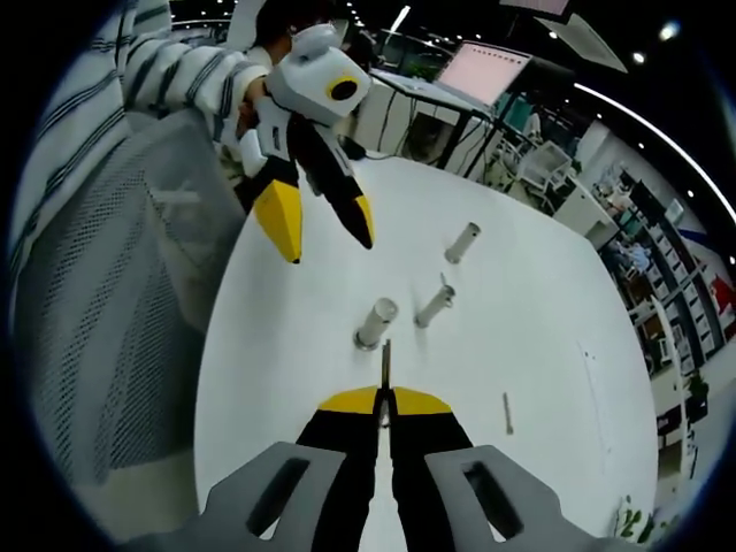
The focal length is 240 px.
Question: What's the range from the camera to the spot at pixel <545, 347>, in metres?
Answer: Around 0.305 metres

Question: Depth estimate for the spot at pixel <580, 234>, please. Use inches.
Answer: Around 96.9 inches

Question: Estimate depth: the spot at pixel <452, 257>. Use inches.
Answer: Around 13.3 inches

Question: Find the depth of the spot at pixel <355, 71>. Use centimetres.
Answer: Around 13.6 centimetres

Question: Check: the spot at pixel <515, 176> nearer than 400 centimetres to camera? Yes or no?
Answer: Yes

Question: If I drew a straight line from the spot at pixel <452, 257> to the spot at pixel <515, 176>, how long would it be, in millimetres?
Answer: Around 2107 millimetres

